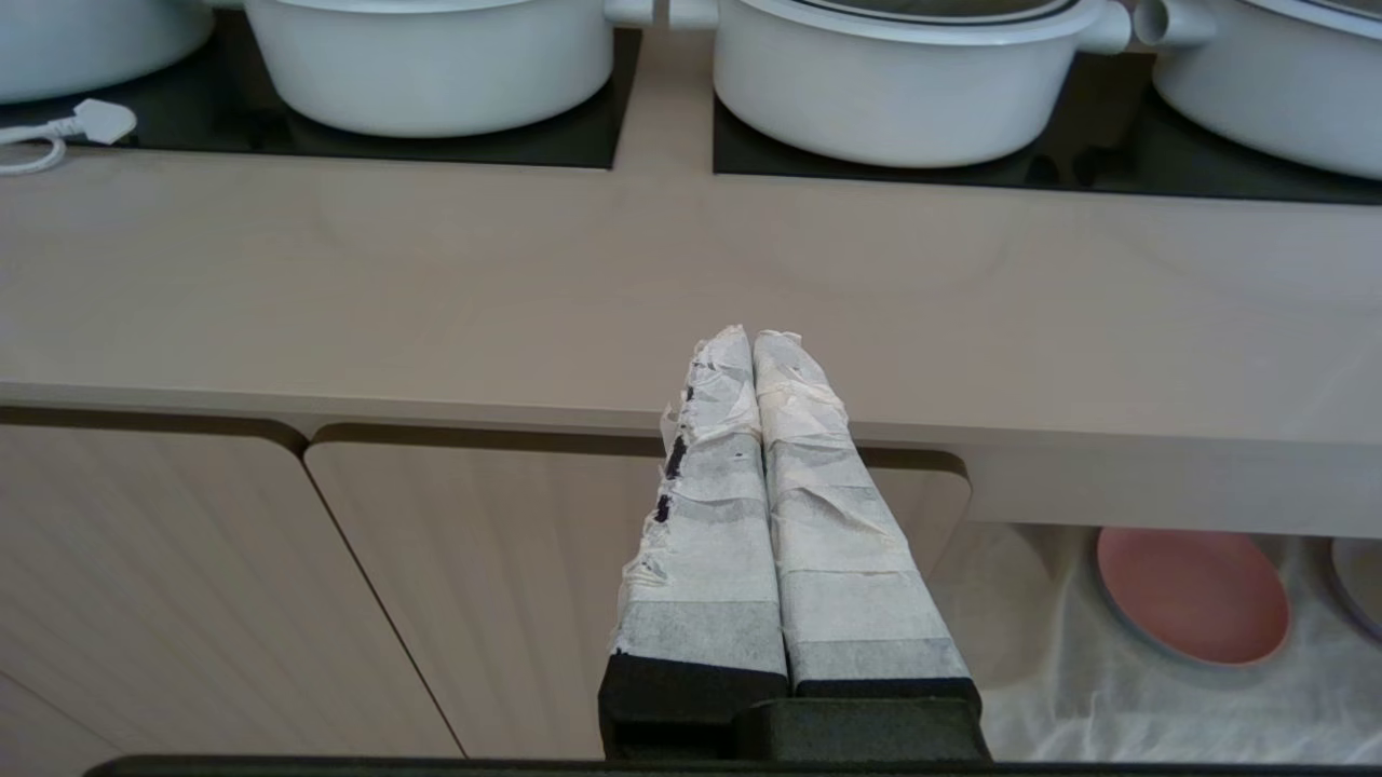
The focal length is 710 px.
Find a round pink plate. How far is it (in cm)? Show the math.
Location: (1190, 594)
Endpoints: (1108, 593), (1288, 601)
Size in the image = √((1288 - 1108)² + (601 - 593)²) = 180 px
Actual size ≈ 19.0 cm
Distance = focal length · actual size / size in the image = 710 · 19.0 / 180 = 74.9 cm
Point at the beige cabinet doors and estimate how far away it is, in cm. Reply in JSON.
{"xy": [486, 583], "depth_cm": 50.9}
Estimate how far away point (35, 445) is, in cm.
41.6
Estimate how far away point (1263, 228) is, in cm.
54.5
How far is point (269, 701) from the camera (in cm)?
68.2
